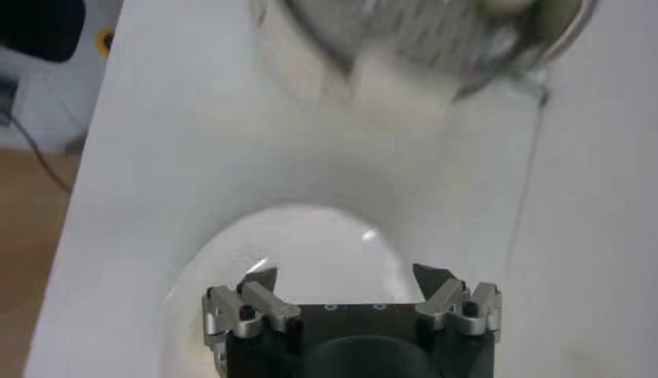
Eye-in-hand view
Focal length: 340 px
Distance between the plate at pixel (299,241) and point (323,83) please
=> ~7.6 inches
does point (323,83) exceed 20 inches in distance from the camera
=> No
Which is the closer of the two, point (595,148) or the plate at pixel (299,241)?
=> The plate at pixel (299,241)
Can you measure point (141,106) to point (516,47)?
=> ~15.5 inches
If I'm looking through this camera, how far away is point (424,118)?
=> ~10.1 inches
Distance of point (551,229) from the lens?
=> ~21.7 inches
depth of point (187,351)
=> ~15.1 inches
